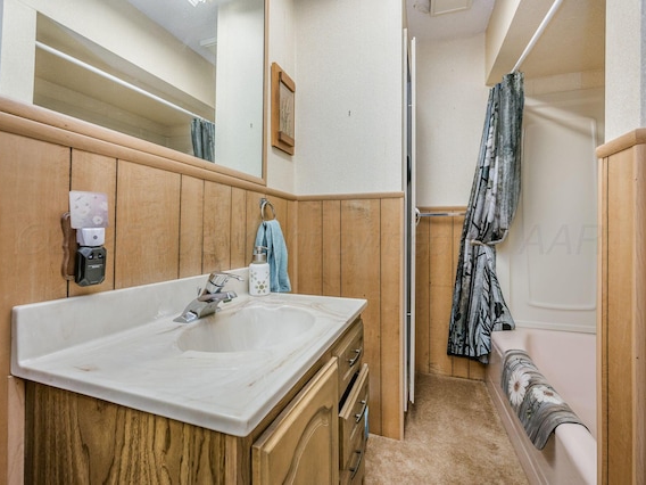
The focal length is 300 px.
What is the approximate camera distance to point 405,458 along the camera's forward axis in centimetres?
136

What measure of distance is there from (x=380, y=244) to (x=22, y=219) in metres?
1.28

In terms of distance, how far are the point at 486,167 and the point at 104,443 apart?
2.22 m

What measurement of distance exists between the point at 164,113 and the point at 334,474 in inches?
41.4

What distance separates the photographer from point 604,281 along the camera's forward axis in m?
0.83

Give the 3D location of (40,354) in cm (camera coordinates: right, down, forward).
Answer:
(-51, 20, 53)

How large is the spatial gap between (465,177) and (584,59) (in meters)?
0.89

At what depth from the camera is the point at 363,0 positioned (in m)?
1.52

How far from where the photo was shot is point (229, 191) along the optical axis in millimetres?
1095

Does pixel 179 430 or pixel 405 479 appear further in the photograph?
pixel 405 479

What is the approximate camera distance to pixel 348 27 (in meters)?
1.55

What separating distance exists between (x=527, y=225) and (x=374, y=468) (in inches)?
68.9

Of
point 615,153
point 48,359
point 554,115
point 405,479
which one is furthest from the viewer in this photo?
point 554,115

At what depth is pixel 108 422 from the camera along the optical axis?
1.46ft

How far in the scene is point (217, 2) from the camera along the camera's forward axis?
110 centimetres

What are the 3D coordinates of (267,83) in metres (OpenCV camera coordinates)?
(-0.26, -0.72, 1.38)

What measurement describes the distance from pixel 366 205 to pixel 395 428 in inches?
42.5

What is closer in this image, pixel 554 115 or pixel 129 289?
pixel 129 289

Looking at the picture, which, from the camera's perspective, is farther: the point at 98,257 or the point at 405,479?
the point at 405,479

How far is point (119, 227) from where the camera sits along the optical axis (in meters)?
0.70

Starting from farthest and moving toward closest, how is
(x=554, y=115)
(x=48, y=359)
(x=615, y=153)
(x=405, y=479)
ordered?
(x=554, y=115)
(x=405, y=479)
(x=615, y=153)
(x=48, y=359)

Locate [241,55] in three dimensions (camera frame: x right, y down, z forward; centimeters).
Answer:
(-33, -76, 123)

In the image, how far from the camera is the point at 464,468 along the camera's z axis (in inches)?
51.9
